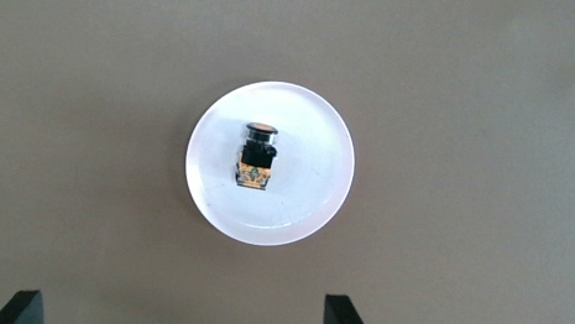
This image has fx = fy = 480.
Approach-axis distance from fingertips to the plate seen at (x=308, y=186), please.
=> 379 millimetres
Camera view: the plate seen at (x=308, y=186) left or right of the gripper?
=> Right
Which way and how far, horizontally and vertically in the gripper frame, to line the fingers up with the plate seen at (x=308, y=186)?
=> 116 millimetres to the right / 46 millimetres down
